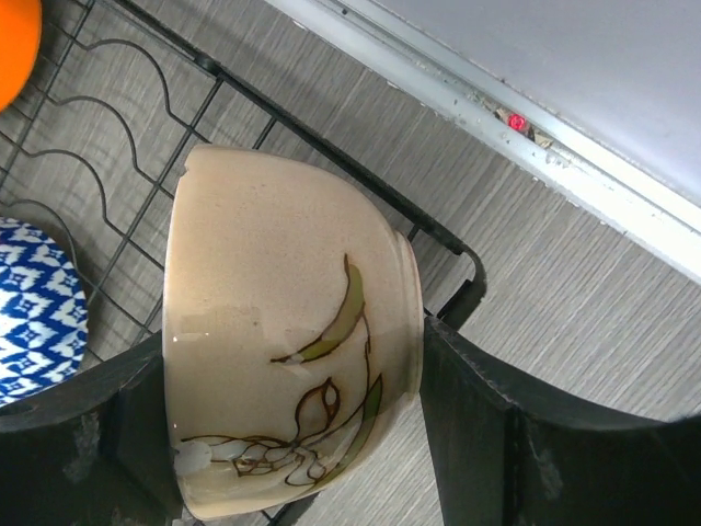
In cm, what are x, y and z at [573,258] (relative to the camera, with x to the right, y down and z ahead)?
(10.8, -0.2, 23.7)

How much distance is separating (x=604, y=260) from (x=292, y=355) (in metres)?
0.19

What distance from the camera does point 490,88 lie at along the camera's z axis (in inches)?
9.35

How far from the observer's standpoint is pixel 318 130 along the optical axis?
25.4cm

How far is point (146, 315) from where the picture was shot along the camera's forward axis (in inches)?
11.02

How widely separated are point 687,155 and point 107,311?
1.052ft

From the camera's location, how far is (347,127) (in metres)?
0.25

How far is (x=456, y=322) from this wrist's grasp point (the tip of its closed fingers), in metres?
0.09

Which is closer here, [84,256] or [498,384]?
[498,384]

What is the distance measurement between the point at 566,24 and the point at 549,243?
4.07 inches

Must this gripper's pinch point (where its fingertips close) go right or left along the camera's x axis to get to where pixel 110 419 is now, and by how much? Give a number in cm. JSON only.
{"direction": "left", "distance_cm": 2.8}

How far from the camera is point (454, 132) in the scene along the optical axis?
242 millimetres

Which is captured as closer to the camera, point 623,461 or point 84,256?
point 623,461

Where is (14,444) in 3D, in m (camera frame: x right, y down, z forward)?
(-0.038, 0.021, 0.051)

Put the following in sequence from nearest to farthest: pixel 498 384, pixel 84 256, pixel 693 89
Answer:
pixel 498 384 → pixel 693 89 → pixel 84 256

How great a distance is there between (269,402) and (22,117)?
28.2 cm

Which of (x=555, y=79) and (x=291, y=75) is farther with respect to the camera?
(x=291, y=75)

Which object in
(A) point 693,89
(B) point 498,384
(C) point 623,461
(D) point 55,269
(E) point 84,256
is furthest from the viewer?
(E) point 84,256

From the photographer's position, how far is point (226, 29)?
0.26 metres

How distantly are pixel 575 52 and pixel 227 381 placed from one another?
0.22 m

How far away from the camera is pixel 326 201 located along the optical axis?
11.7 centimetres

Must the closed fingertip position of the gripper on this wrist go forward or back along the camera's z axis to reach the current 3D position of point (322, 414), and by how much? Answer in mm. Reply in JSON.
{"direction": "back", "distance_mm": 42}

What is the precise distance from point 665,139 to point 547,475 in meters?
0.21

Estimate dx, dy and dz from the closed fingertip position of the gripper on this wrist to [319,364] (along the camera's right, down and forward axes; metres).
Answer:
(0.005, 0.003, -0.044)

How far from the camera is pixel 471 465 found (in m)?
0.10

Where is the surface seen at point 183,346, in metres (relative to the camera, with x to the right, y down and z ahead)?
(-0.035, 0.018, 0.098)

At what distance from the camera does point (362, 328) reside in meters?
0.11
